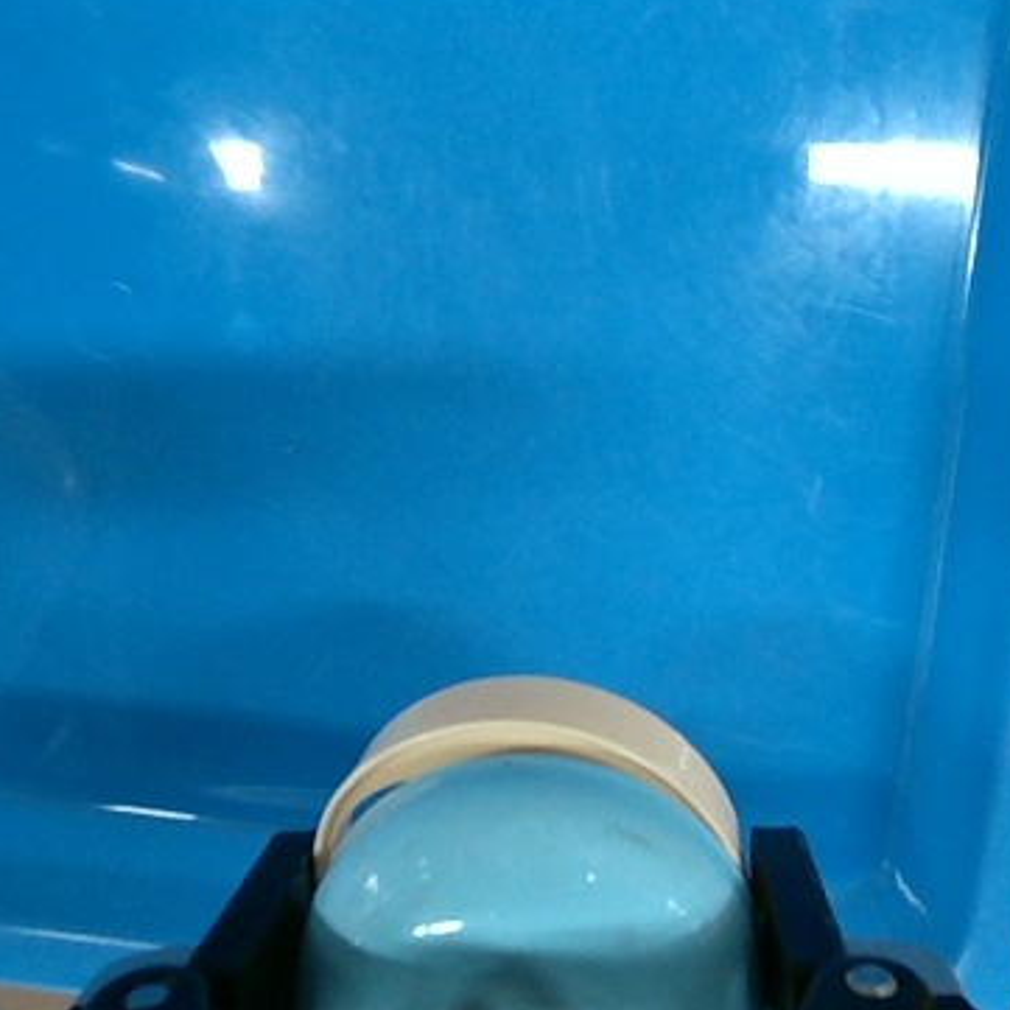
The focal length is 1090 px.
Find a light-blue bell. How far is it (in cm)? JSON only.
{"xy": [549, 980], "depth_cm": 11.6}
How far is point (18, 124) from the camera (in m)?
0.217
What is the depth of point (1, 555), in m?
0.233
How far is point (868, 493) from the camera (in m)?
0.216
